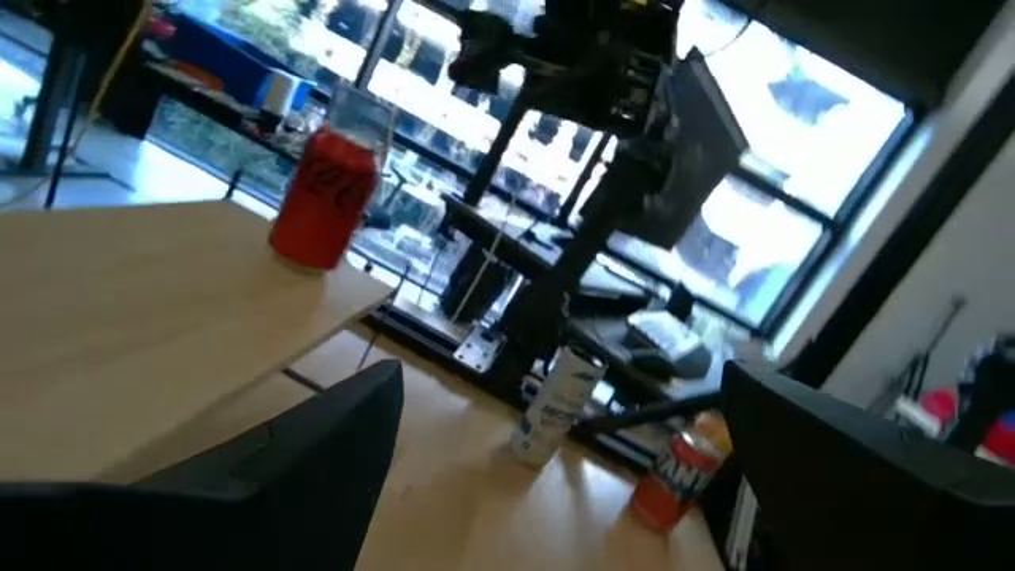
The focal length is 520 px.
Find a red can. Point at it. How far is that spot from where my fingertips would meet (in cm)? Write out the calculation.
Where the fingertips would meet: at (559, 380), depth ≈ 11.0 cm
Red can: at (333, 183), depth ≈ 43.7 cm
Forward = object depth - fingertip depth = 43.7 - 11.0 = 32.7 cm
Right of the fingertips ≈ -16.2 cm
Down from the fingertips ≈ -11.1 cm
Total distance = √(forward² + right² + down²) = √(32.7² + (-16.2)² + (-11.1)²) = 38.1 cm
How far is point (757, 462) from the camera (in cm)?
9.0
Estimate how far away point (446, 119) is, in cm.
335.2
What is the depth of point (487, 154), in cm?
129.6
